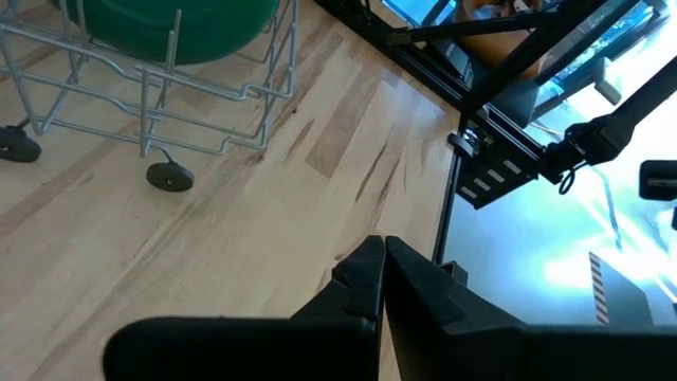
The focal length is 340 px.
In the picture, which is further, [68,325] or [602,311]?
[602,311]

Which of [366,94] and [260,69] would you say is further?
[366,94]

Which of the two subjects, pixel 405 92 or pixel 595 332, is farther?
pixel 405 92

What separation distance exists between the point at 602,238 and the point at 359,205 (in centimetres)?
224.5

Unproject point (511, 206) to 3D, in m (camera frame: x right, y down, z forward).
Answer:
(0.881, 0.070, 1.769)

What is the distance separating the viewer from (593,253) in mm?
1935

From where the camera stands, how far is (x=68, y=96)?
35.8 cm

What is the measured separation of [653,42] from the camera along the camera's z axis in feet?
8.473

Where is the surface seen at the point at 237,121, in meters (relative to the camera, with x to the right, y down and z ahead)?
(-0.136, -0.094, 0.447)

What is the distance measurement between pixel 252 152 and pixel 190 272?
167 millimetres

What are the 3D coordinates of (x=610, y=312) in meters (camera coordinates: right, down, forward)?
(1.372, 0.607, 1.725)

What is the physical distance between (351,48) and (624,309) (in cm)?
207.4

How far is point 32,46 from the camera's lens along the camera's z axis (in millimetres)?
367

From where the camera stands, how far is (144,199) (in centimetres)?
34.4

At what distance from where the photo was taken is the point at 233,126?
43.9 cm

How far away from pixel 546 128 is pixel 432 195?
2.354 m

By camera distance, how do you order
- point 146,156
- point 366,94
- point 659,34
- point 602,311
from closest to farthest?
1. point 146,156
2. point 366,94
3. point 602,311
4. point 659,34

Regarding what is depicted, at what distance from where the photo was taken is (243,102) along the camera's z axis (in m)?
0.468

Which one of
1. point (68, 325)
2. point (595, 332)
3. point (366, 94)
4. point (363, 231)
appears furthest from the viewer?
point (366, 94)

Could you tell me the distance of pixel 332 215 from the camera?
446 millimetres

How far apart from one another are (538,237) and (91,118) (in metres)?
1.921

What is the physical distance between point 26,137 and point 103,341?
0.191 m

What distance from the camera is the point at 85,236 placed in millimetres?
304
